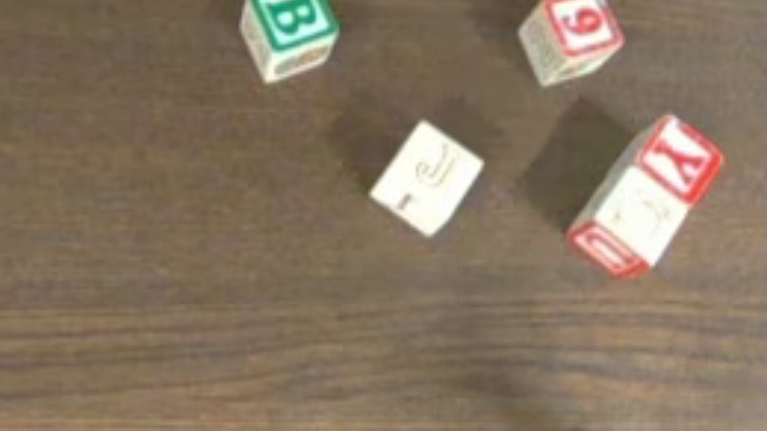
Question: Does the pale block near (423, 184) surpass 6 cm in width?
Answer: No.

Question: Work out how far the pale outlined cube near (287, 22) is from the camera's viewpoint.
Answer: Approximately 39.5 cm.

